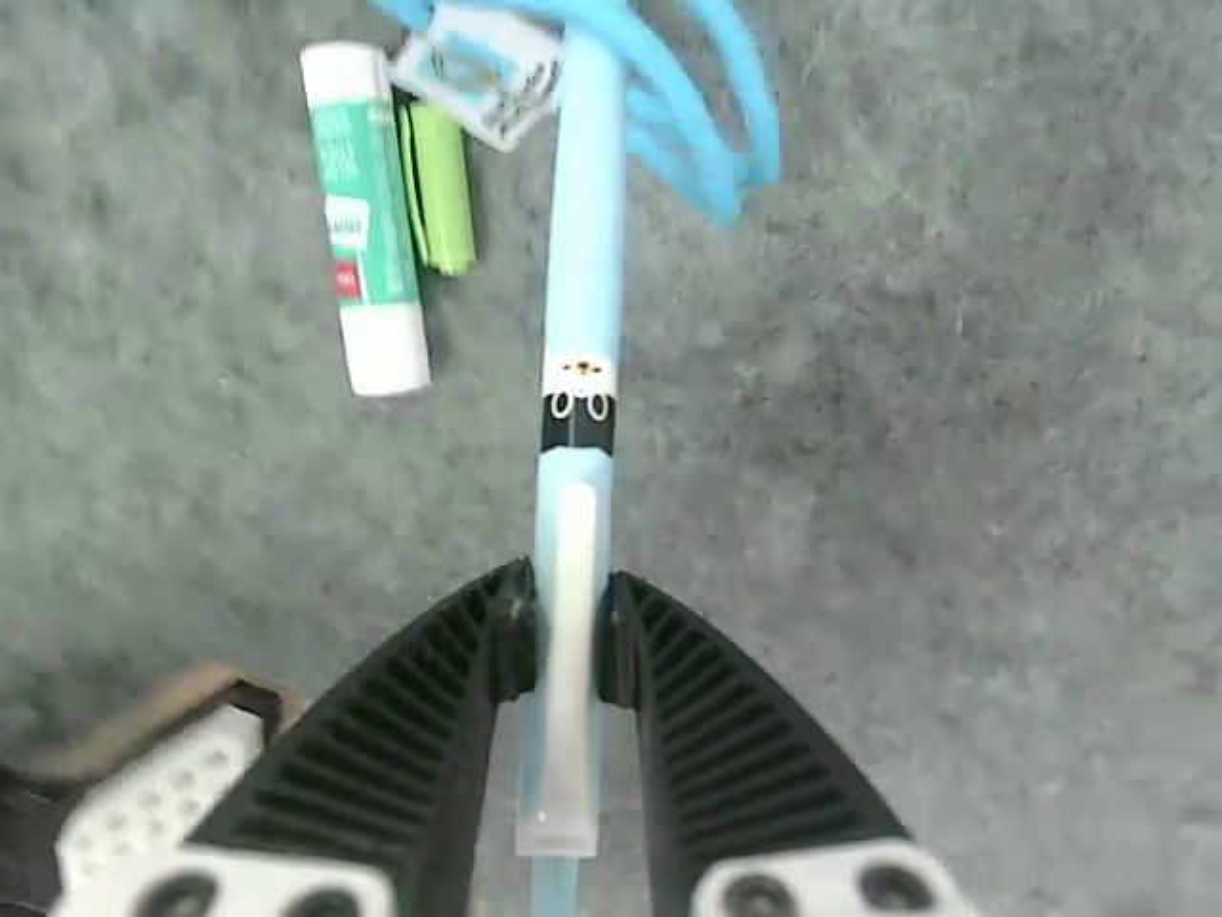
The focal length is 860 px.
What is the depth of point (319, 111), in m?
0.204
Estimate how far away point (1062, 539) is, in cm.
27.2
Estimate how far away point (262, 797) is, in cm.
8.3
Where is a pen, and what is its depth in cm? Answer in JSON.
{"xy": [583, 287], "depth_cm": 13.7}
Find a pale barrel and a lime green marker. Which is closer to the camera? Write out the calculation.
Pale barrel: pixel (568, 640), depth ≈ 13.3 cm
Lime green marker: pixel (442, 182), depth ≈ 21.9 cm
Comparison: 13.3 < 21.9
Closer: pale barrel
